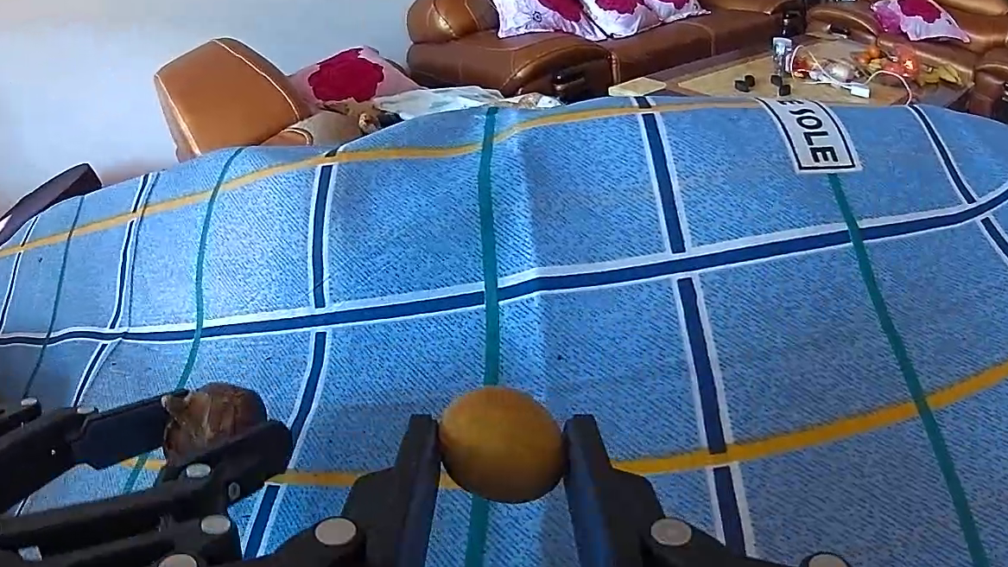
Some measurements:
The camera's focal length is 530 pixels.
Query: Can you tell me if the yellow fruit at (x=501, y=455) is right or left of the cloth at (x=750, y=321) in this shot?
Result: left
Query: right or left: to end up in the horizontal centre of the frame, which way does the brown fruit at (x=218, y=412) move?
Result: right
Query: is a 40 millimetres opening between the fingers too small for the yellow fruit at (x=501, y=455)?
Result: Nope
